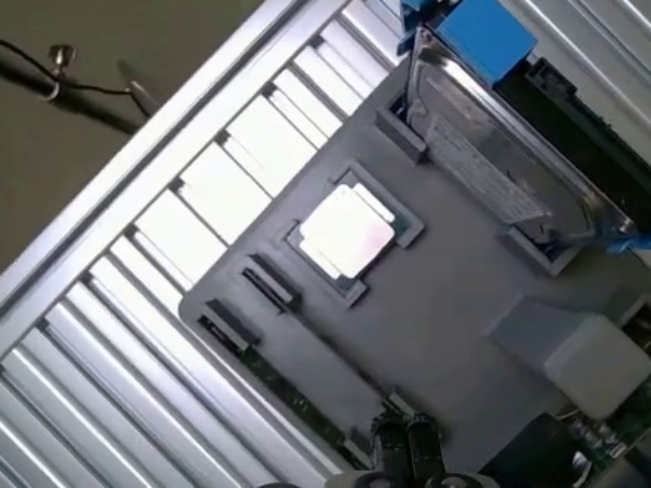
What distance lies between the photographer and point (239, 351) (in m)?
0.320

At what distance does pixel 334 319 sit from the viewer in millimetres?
335

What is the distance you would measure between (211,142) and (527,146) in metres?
0.216

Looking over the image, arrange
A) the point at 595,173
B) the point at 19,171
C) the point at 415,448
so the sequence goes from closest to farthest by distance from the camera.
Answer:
the point at 415,448 → the point at 595,173 → the point at 19,171

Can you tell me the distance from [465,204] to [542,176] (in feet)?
0.432

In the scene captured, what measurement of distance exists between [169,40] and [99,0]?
172mm

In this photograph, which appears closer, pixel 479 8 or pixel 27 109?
pixel 479 8

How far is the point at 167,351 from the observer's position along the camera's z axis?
0.352 meters

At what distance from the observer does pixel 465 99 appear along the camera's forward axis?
19.6 cm

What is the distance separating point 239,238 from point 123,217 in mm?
74

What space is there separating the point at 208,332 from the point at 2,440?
16.1 cm

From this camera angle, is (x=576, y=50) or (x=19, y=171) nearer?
(x=576, y=50)

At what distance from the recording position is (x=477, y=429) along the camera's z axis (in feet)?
1.063

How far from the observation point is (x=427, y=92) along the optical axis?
224mm

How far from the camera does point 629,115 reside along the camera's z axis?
0.331 m

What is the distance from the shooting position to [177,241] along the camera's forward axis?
1.158ft

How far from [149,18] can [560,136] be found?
3.897 ft

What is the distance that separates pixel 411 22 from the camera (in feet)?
0.650

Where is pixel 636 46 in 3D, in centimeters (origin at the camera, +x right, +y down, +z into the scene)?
(18.1, -11.5, 33.2)

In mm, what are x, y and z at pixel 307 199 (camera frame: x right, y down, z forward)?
(-10, -25, 337)

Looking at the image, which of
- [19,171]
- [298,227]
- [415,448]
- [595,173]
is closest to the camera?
[415,448]

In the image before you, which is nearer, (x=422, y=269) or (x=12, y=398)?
(x=422, y=269)

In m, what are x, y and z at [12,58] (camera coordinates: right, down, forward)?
(-0.231, -0.137, 0.449)
